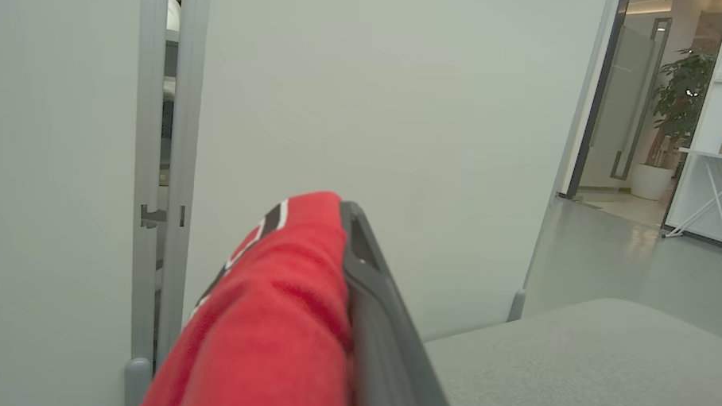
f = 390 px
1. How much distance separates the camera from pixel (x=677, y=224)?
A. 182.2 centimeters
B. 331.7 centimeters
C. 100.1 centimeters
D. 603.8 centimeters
B. 331.7 centimeters
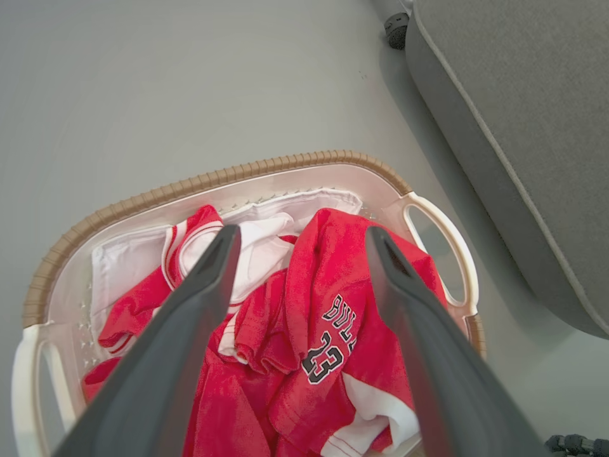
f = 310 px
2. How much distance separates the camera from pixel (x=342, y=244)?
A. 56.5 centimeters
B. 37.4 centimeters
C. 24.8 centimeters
C. 24.8 centimeters
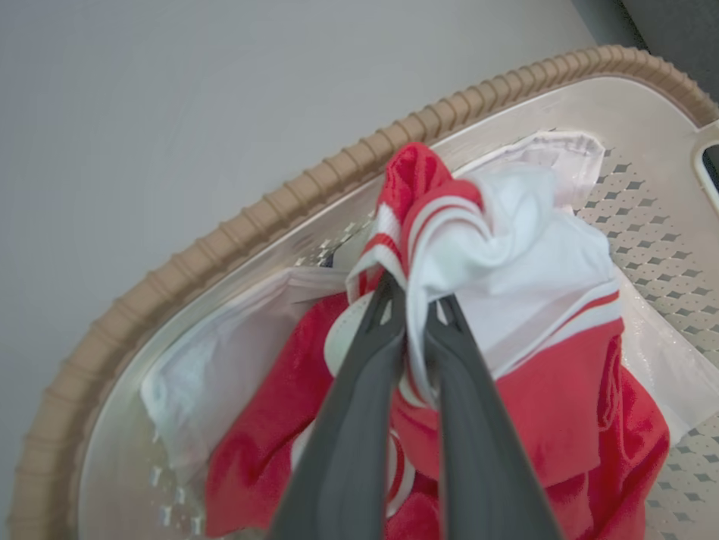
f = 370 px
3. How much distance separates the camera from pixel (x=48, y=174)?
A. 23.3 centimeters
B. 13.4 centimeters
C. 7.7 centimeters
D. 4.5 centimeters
A. 23.3 centimeters
